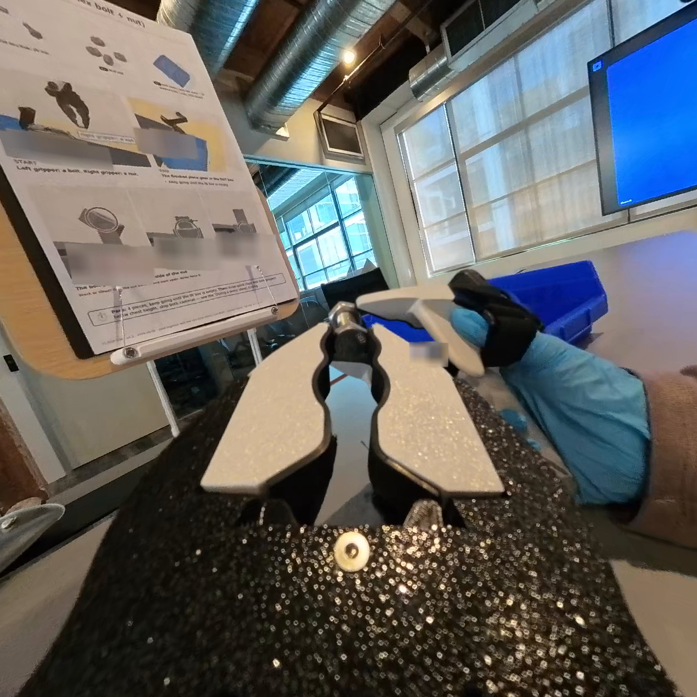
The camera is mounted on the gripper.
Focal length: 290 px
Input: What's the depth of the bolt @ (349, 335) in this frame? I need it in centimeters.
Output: It's roughly 12.3 cm from the lens.
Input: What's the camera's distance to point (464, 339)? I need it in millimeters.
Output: Roughly 160 mm.
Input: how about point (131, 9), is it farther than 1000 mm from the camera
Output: Yes
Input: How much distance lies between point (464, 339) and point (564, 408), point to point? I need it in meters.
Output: Looks like 0.065 m.
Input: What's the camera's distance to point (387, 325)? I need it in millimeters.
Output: I'd estimate 464 mm.
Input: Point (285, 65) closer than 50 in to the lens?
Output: No
